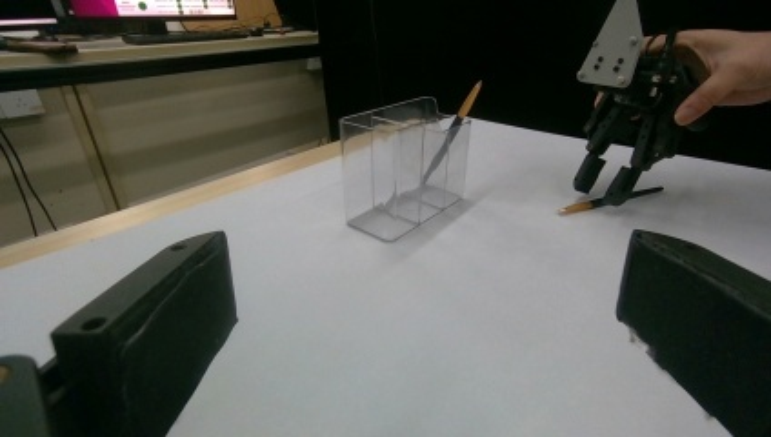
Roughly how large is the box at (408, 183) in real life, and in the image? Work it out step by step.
Actual size ≈ 12.8 cm
Opposite edges: (403, 102), (411, 229)
Size in pixels = √((411 - 403)² + (229 - 102)²) = 127 px
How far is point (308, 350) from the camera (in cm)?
24.2
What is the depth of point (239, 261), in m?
0.33
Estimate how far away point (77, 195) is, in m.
1.25
